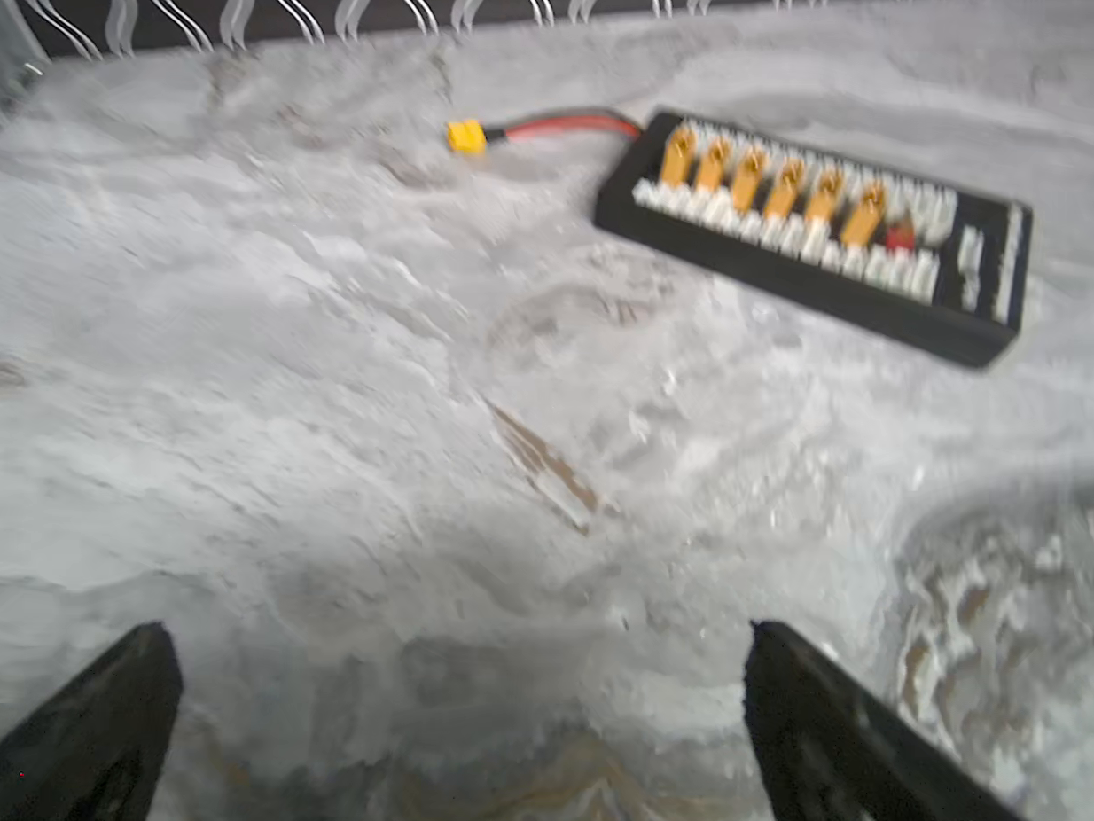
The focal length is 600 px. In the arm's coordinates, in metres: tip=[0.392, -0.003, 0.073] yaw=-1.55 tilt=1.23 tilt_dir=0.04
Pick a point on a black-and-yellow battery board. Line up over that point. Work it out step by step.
Black-and-yellow battery board: at (814, 230)
Spot straight below the gripper: (480, 751)
Gap right in the picture ≈ 0.127 m
Gap up in the picture ≈ 0.147 m
Picture right, in the arm's axes = (cos(yaw), sin(yaw)) = (cos(-1.55), sin(-1.55)) = (0.021, -1.000)
Picture up, in the arm's axes = (-sin(yaw), cos(yaw)) = (1.000, 0.021)
Move = gap right × picture right + gap up × picture up = 0.127 × (0.021, -1.000) + 0.147 × (1.000, 0.021) = (0.150, -0.124) m
New position = tip + move = (0.392, -0.003) + (0.150, -0.124) = (0.542, -0.127) m
Length of the move = √(0.150² + (-0.124)²) = 0.195 m
Lined up before moving (within 0.02 m)? 0.195 ≥ 0.02, so no
